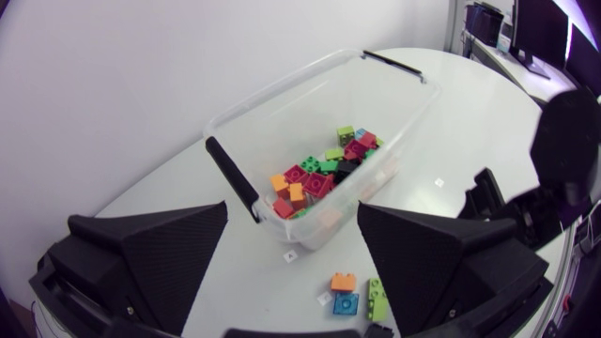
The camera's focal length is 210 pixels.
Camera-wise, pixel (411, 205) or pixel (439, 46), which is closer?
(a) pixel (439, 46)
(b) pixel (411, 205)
(b)
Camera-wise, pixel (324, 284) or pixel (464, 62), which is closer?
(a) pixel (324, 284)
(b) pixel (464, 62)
(a)
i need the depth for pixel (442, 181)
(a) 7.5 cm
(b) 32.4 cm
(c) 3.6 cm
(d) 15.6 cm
(b)
